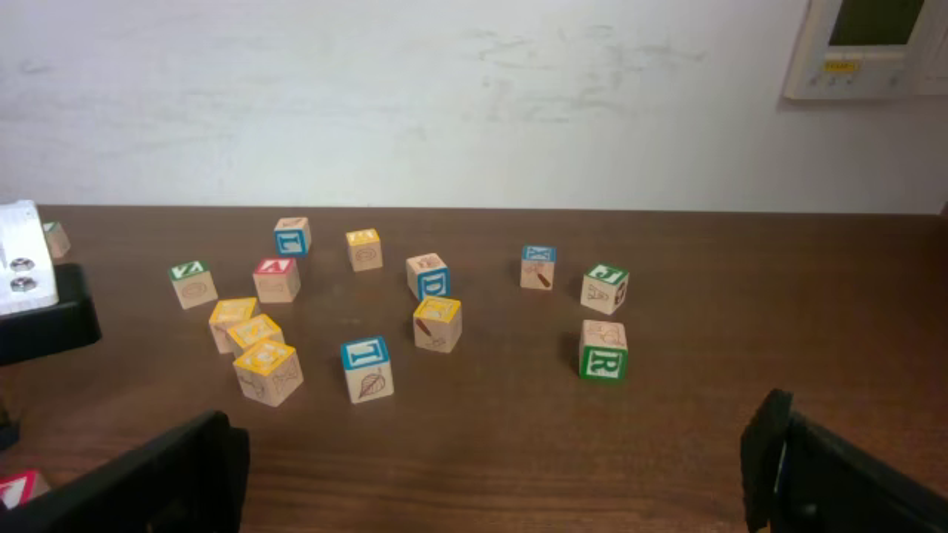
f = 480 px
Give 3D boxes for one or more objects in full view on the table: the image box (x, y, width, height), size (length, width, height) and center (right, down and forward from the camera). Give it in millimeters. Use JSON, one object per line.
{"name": "wooden alphabet block", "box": [341, 336, 53, 68], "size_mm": [30, 25, 33], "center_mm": [-74, 73, 334]}

